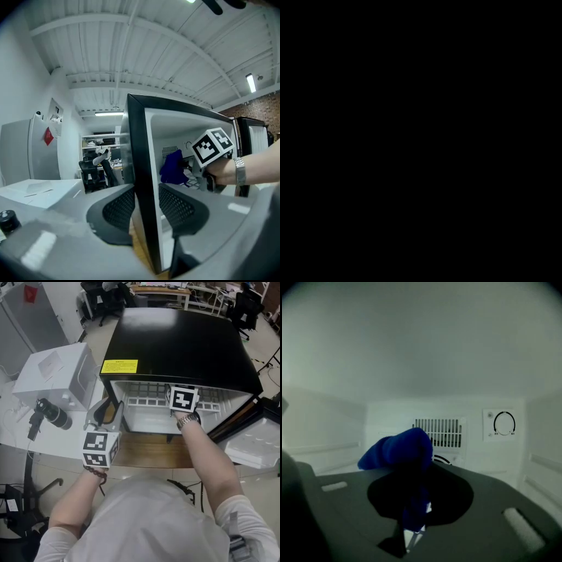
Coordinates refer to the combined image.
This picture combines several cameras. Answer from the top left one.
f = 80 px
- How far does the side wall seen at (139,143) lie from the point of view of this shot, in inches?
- ~3.8 inches
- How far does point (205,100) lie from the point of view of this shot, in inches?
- ~107.9 inches
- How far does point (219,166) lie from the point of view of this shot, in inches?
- ~5.7 inches
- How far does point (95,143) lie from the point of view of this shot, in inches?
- ~131.5 inches
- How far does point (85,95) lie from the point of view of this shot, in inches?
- ~87.1 inches
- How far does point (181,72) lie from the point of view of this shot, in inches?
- ~63.1 inches
